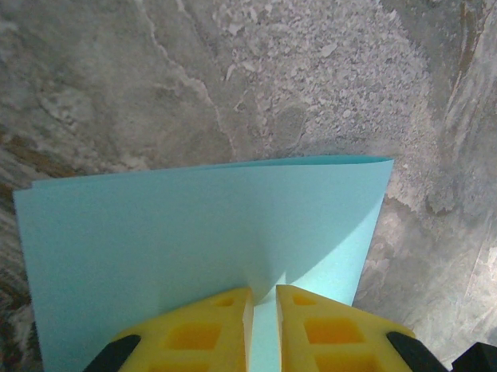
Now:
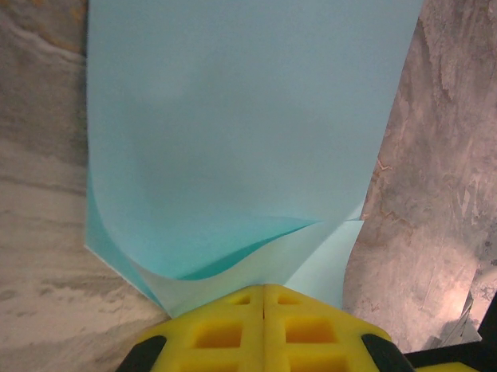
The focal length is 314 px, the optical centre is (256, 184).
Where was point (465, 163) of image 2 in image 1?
[485, 232]
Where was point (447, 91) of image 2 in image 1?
[442, 209]
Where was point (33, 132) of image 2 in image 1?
out of view
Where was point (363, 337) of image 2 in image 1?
on the gripper
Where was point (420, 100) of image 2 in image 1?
[404, 244]
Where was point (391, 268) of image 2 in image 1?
hidden
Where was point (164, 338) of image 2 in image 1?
on the gripper
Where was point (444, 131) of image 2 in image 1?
[445, 236]
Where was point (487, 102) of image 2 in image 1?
out of view
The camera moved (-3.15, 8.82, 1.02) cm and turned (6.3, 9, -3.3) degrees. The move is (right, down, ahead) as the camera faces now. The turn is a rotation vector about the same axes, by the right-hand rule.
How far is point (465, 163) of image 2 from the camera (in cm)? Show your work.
Same point in image 1: (485, 232)
Lens distortion: small
With the camera's turn undone = (485, 232) rotated by (-6.3, -9, 3.3) degrees = (417, 273)
Shift in y = 273 - 163 = 110 px
Pixels from centre = 273 - 184 = 89 px
Depth = (focal length × move down - pixels from centre × move ahead) / shift = (314 × 8.82 - 89 × 1.02) / 110 = (2769.48 - 90.78) / 110 = 2678.7 / 110 = 24.4 cm
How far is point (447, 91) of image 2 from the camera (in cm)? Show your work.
Same point in image 1: (442, 209)
Lens distortion: small
With the camera's turn undone = (442, 209) rotated by (-6.3, -9, 3.3) degrees = (380, 250)
Shift in y = 250 - 91 = 159 px
Pixels from centre = 250 - 184 = 66 px
Depth = (focal length × move down - pixels from centre × move ahead) / shift = (314 × 8.82 - 66 × 1.02) / 159 = (2769.48 - 67.32) / 159 = 2702.16 / 159 = 17.0 cm
